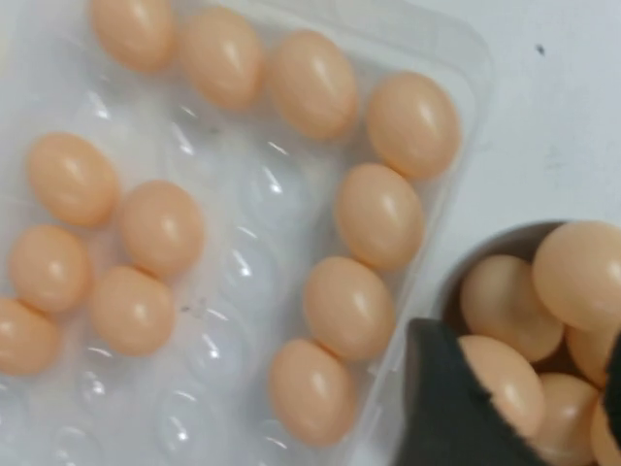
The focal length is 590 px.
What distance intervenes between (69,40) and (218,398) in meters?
0.234

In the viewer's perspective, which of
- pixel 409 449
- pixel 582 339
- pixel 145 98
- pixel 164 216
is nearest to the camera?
pixel 409 449

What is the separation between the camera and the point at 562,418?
10.21 inches

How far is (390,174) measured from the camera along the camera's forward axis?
28.9 cm

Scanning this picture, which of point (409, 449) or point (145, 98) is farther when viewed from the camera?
point (145, 98)

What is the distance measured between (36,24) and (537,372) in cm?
35.0

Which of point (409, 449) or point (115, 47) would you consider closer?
point (409, 449)

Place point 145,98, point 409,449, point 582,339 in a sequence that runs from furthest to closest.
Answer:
point 145,98 → point 582,339 → point 409,449

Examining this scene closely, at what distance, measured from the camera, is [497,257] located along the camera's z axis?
26.9 centimetres

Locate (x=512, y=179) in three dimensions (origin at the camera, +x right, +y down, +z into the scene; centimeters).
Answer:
(10.4, -3.1, 30.9)

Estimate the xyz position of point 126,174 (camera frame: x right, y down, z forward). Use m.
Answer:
(-0.110, -0.038, 0.351)

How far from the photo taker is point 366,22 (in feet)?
1.045

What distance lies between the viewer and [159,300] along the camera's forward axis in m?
0.312

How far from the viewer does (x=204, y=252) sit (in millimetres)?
342

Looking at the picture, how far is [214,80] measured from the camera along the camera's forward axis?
30.8cm

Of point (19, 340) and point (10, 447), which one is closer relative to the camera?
point (19, 340)

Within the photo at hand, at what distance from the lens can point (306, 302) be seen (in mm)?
298

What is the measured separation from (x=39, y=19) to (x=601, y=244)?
13.42 inches

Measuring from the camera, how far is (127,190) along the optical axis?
349 mm

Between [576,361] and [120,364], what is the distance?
24.7cm

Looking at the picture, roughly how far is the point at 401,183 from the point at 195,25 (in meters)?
0.134

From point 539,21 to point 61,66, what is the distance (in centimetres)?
27.7

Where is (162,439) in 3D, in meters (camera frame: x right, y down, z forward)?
(-0.087, 0.116, 0.343)
